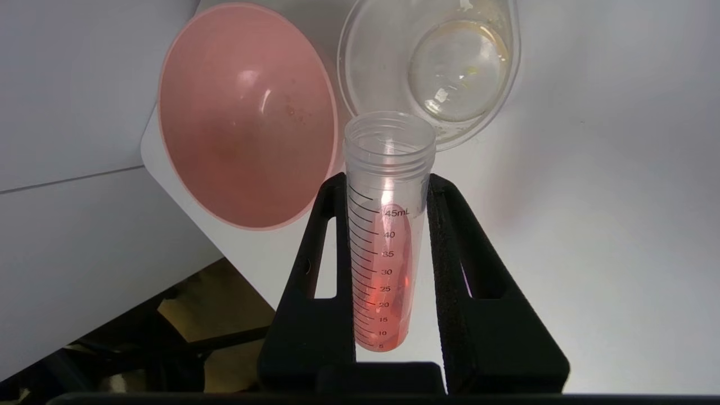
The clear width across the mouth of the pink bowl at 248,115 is 139 millimeters.
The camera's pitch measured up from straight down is 28 deg.
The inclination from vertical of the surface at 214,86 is 24 deg.
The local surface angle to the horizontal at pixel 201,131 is 69 deg.
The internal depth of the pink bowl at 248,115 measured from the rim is 69 millimeters.
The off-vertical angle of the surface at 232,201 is 15 deg.
